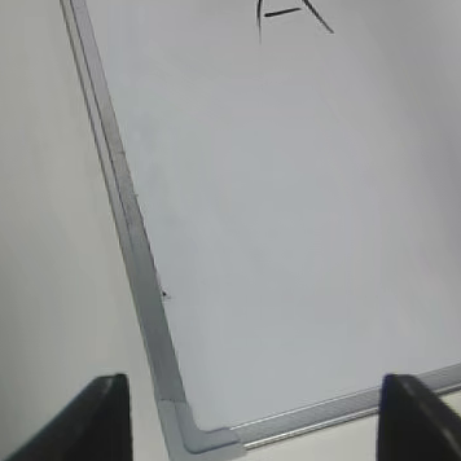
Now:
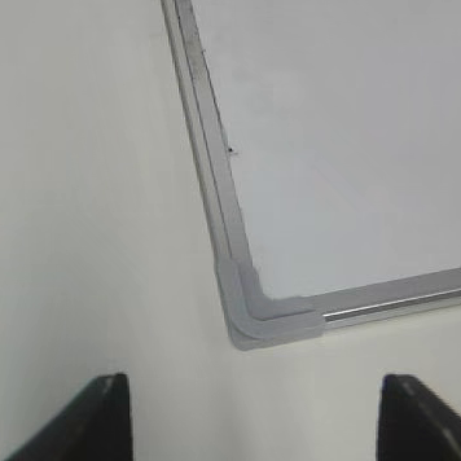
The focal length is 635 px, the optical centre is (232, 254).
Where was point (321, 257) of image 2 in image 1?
[243, 390]
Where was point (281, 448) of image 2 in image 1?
out of view
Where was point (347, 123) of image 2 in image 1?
[262, 264]
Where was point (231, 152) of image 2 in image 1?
[164, 296]
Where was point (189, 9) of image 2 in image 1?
[121, 151]
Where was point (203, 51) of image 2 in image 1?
[136, 195]
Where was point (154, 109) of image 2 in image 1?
[95, 253]
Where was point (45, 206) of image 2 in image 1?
[5, 354]
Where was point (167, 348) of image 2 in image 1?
out of view
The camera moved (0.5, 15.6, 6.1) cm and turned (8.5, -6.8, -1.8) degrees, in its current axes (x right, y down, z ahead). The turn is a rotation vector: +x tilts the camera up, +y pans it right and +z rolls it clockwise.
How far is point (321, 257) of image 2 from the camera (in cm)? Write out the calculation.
Match in image 1: (243, 390)
Lens distortion: small
Corrected for the turn = (243, 390) rotated by (-8.5, 6.8, 1.8) degrees = (315, 496)
Parallax in y = 496 - 257 = 239 px
Pixels from centre = 496 - 254 = 242 px
Depth = (focal length * move down - pixels from centre * move ahead) / parallax = (635 * 15.6 - 242 * 6.1) / 239 = (9906 - 1476.2) / 239 = 8429.8 / 239 = 35.3 cm
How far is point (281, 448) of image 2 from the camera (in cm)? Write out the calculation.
Match in image 1: out of view, so can't triangulate
Estimated depth ~ 31.7 cm
